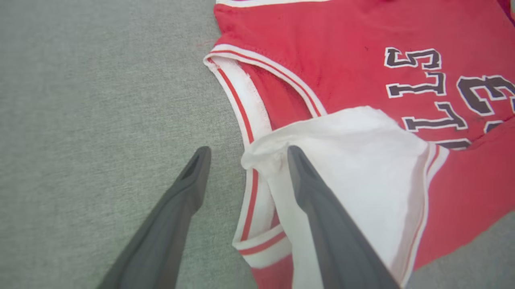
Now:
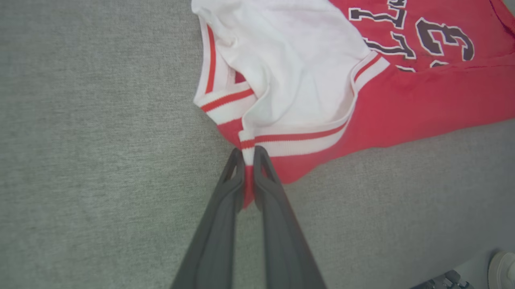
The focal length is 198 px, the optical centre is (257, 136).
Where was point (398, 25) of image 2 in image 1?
[440, 91]
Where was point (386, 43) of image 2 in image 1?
[433, 116]
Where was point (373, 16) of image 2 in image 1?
[413, 88]
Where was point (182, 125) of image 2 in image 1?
[241, 260]
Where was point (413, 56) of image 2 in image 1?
[465, 125]
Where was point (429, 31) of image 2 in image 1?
[472, 89]
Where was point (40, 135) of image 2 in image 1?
out of view
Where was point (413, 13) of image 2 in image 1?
[451, 74]
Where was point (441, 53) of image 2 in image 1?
[491, 111]
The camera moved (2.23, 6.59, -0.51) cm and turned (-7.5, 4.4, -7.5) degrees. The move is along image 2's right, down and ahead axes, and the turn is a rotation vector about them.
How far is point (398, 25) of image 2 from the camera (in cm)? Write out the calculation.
Same point in image 1: (440, 91)
Lens distortion: too large to triangulate
Depth ≈ 18.6 cm
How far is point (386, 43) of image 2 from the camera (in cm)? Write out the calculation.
Same point in image 1: (433, 116)
Lens distortion: too large to triangulate
Depth ≈ 17.8 cm
